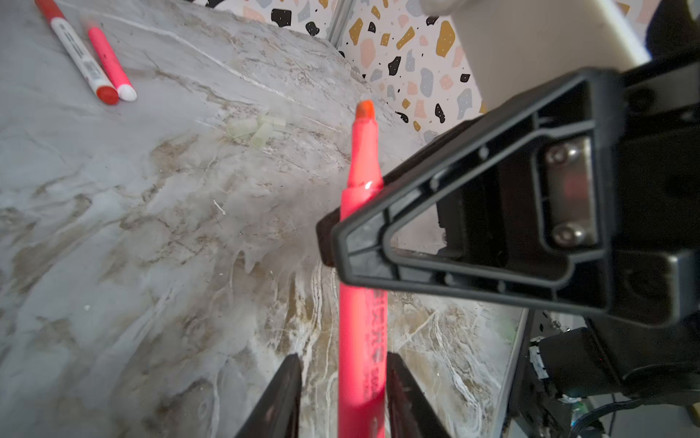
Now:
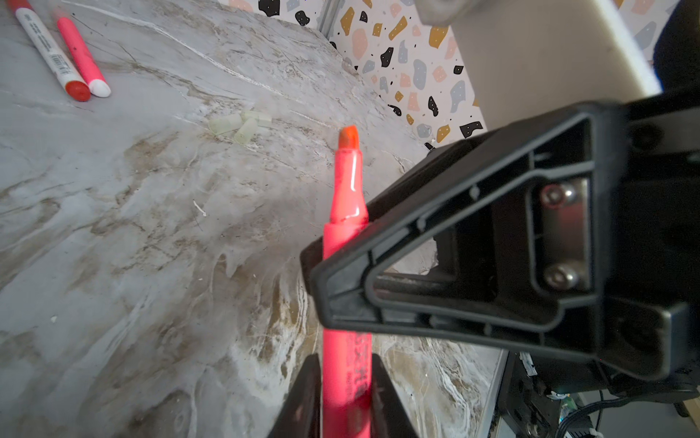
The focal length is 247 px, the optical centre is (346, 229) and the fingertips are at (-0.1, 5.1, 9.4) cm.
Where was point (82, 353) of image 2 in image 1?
[113, 340]
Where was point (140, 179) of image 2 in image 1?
[164, 178]
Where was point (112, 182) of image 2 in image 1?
[139, 180]
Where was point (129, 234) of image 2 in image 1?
[154, 230]
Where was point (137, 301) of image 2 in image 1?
[162, 293]
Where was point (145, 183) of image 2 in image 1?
[169, 182]
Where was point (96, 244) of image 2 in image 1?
[124, 238]
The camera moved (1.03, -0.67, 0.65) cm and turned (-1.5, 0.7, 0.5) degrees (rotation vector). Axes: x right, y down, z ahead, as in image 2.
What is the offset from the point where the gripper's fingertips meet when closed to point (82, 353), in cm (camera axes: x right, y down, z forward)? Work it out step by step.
In image 1: (113, 340)
Lens distortion: small
Corrected for the turn = (113, 340) rotated by (1.5, -0.7, -0.5) degrees = (111, 336)
Shift in x = 111 - 82 = 29 px
Pixels from centre = 111 - 346 = -235 px
Depth = (focal length × move right - pixels from centre × move ahead) / shift = (247 × 1.03 - (-235) × 0.65) / 29 = (254.41 - (-152.75)) / 29 = 407.16 / 29 = 14.0 cm
Right of the camera ≈ -15.0 cm
Down from the camera ≈ 6.5 cm
Offset = (right, down, depth) - fingertips = (-15.0, 6.5, 14.0) - (-0.1, 5.1, 9.4) = (-14.9, 1.4, 4.6) cm
Between the fingers? no
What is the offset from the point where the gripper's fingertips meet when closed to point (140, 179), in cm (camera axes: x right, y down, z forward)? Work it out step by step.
In image 1: (164, 178)
Lens distortion: small
Corrected for the turn = (164, 178) rotated by (1.5, -0.7, -0.5) degrees = (158, 172)
Shift in x = 158 - 140 = 18 px
Pixels from centre = 158 - 346 = -188 px
Depth = (focal length × move right - pixels from centre × move ahead) / shift = (247 × 1.03 - (-188) × 0.65) / 18 = (254.41 - (-122.2)) / 18 = 376.61 / 18 = 20.9 cm
Right of the camera ≈ -17.4 cm
Down from the camera ≈ -4.0 cm
Offset = (right, down, depth) - fingertips = (-17.4, -4.0, 20.9) - (-0.1, 5.1, 9.4) = (-17.3, -9.1, 11.5) cm
Between the fingers? no
